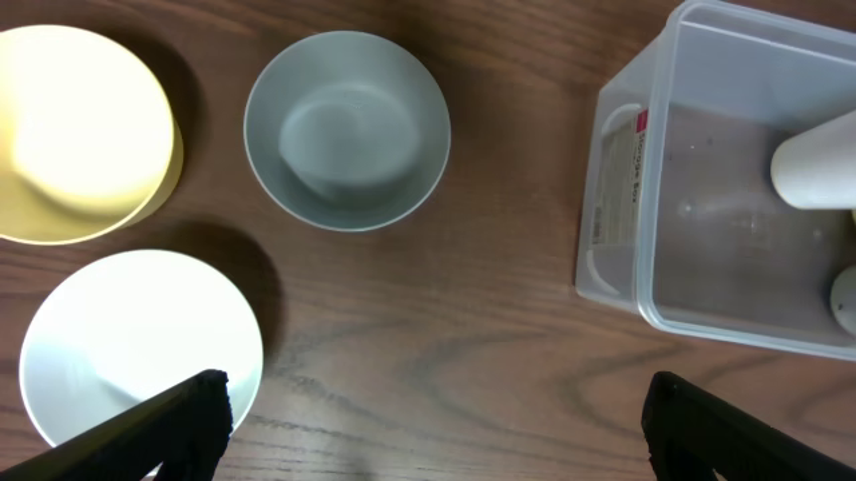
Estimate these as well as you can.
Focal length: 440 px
### Please work out how wide the pale grey bowl at (349, 127) is. No need to be exact. Answer in a sentence.
My estimate is 0.12 metres.

### Camera-to-container at (702, 255) range? No need to be exact. Answer in a sentence.
I'd estimate 0.34 metres.

### Estimate the camera's range to the yellow bowl at (90, 138). No need to be exact. Answer in a sentence.
I'd say 0.27 metres.

